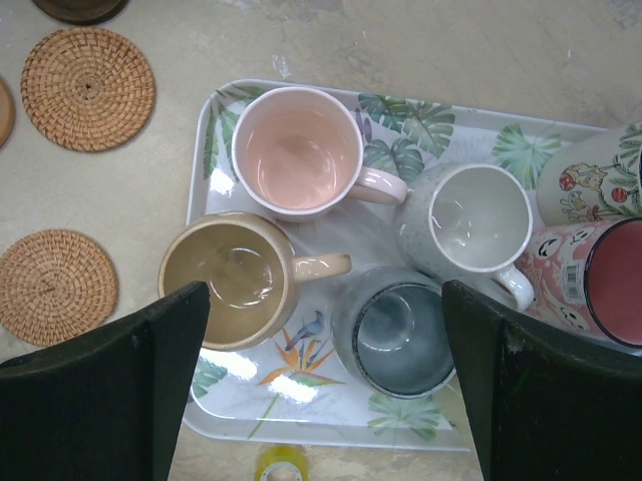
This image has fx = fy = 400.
Q: Checking: how far is the point at <555, 20> from the point at <127, 434> in cm? Roughly is fine.
A: My estimate is 48cm.
Q: Checking: how far is the point at <308, 175> from the point at <33, 256> in cm? Roughly is fine.
A: My estimate is 24cm.
Q: Checking: how far is the point at <55, 433> from the point at <418, 154> in cm? Roughly is fine.
A: My estimate is 34cm.
Q: The point at <388, 50> is how far from the camera in cm? Roughly is fine.
A: 37cm from the camera.
Q: Depth to the point at <33, 256>, please. (Unit: cm) Roughly is fine.
A: Roughly 33cm from the viewpoint.
Q: Where along the depth axis is the point at <418, 154>, counting from the camera in cm? Roughly is fine.
A: It's roughly 36cm from the lens.
Q: Estimate the depth separation of the point at <308, 175> relative to the point at <127, 434>. (Unit: cm) Roughly is fine.
A: 26cm, approximately.
